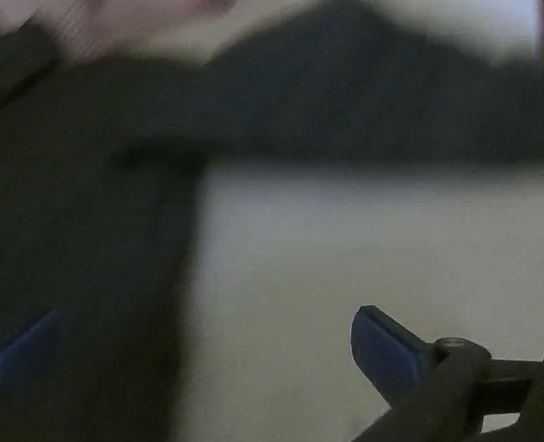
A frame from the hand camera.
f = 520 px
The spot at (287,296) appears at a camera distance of 9.7 inches.
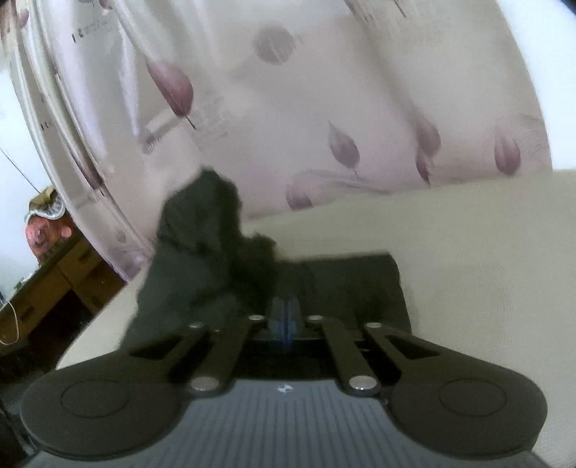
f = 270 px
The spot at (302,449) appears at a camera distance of 1.6 inches.
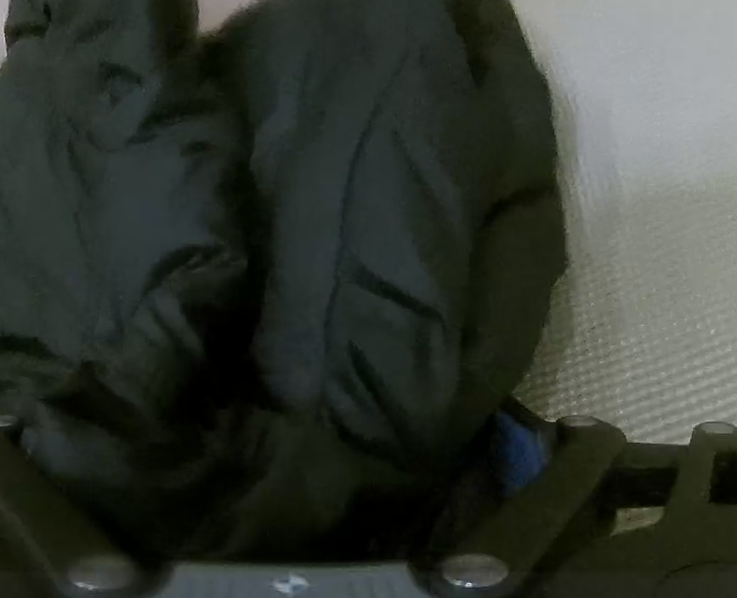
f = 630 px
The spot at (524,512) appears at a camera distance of 2.9 inches.
